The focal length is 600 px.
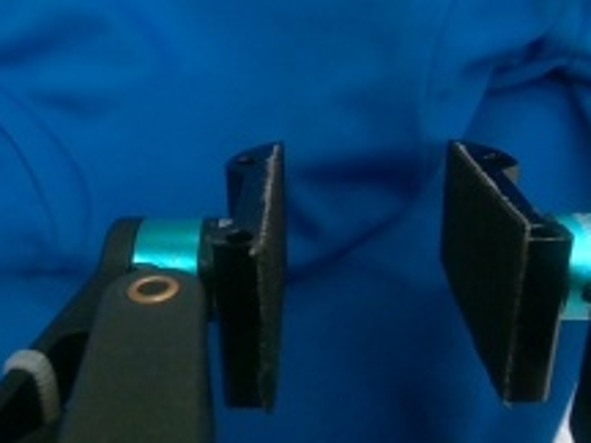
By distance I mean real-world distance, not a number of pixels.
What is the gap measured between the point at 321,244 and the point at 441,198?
2.5 centimetres

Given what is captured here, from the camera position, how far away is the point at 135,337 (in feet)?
0.204

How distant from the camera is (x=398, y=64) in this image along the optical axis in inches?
4.79

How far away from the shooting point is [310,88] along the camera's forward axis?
12.5cm

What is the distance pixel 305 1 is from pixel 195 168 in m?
0.049

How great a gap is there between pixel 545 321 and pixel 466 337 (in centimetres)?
2.4

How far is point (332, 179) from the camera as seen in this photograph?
4.50 inches

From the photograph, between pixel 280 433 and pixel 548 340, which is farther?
pixel 280 433

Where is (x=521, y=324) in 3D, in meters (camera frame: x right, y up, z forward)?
(0.029, -0.013, 0.075)

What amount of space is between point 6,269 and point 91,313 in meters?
0.056

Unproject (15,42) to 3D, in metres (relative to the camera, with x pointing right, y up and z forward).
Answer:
(-0.069, 0.044, 0.145)

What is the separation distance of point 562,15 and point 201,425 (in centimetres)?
11.5

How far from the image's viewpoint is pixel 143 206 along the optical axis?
0.118m

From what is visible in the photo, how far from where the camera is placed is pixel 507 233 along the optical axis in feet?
0.253

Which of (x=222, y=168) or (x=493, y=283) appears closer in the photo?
(x=493, y=283)

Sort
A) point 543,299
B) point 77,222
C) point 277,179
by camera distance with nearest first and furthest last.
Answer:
point 543,299, point 277,179, point 77,222

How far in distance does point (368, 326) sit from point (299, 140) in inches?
1.56

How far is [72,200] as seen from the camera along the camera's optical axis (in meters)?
0.119

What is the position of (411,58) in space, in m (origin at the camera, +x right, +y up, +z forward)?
(0.024, 0.034, 0.121)

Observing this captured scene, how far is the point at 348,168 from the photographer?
11.4 cm

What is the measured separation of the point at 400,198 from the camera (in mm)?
111

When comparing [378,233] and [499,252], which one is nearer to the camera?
[499,252]

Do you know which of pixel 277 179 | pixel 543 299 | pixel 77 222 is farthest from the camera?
pixel 77 222
